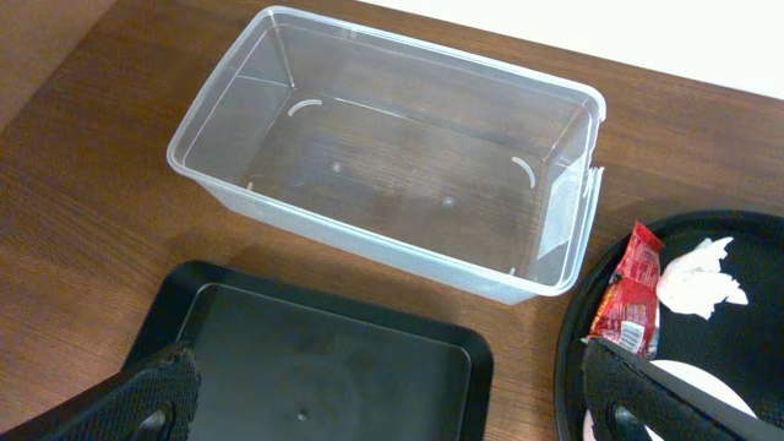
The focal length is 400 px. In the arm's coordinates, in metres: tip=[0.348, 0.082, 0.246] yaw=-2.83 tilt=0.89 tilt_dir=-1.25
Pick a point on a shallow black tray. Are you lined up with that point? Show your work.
Shallow black tray: at (327, 366)
Going straight down, the gripper lands at: (392, 392)
Gap right in the image: about -0.054 m
Gap up in the image: about 0.018 m
Image right, in the arm's axes = (cos(yaw), sin(yaw)) = (cos(-2.83), sin(-2.83)) = (-0.952, -0.307)
Image up, in the arm's axes = (-sin(yaw), cos(yaw)) = (0.307, -0.952)
Move = gap right * image right + gap up * image up = -0.054 * (-0.952, -0.307) + 0.018 * (0.307, -0.952) = (0.057, -0.001) m
Target = tip + move = (0.348, 0.082) + (0.057, -0.001) = (0.405, 0.081) m
Distance to move = sqrt(0.057^2 + (-0.001)^2) = 0.057 m
Lined up (within 0.02 m)? 0.057 >= 0.02, so no
